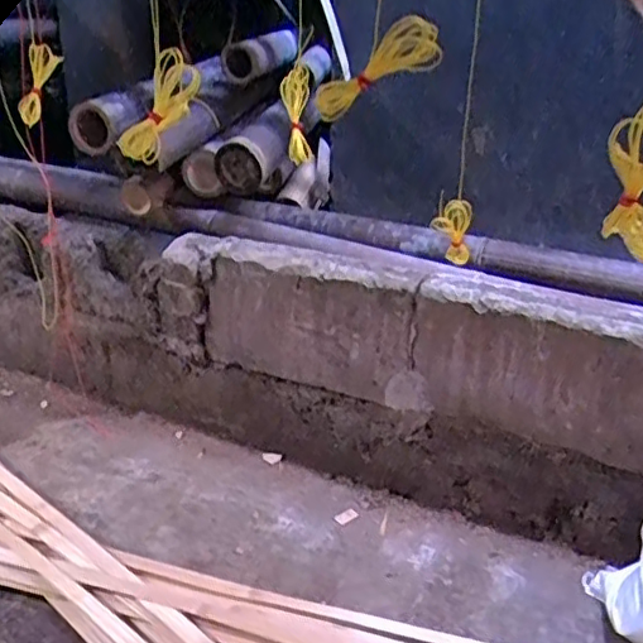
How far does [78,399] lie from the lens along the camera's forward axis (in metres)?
1.288

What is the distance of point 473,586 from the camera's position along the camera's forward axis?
0.938 meters

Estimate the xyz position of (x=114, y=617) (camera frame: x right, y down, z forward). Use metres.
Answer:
(-0.239, 0.342, 0.825)

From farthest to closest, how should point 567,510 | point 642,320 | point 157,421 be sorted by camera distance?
point 157,421
point 567,510
point 642,320

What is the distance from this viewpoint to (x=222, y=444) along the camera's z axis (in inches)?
46.99

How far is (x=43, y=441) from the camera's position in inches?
47.28

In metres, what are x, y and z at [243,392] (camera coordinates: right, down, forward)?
(-0.126, 0.114, 1.149)

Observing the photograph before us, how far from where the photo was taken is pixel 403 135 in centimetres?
129.1

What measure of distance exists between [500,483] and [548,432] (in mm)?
109

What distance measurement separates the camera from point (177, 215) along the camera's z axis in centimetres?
121.4

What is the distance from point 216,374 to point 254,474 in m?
0.172

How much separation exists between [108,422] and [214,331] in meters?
0.278

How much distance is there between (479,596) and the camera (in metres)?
0.920

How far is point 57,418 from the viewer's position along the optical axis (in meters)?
1.261

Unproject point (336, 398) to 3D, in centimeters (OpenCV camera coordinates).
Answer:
(2.3, 11.6, 107.3)

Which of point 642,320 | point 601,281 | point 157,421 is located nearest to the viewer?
point 642,320

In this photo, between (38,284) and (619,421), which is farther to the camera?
(38,284)

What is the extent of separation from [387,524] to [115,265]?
635mm

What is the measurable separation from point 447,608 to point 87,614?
441 mm

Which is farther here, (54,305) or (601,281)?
(54,305)

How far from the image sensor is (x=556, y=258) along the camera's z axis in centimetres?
112.0

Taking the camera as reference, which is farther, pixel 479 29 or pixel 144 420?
pixel 144 420

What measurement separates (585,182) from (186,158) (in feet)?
2.058
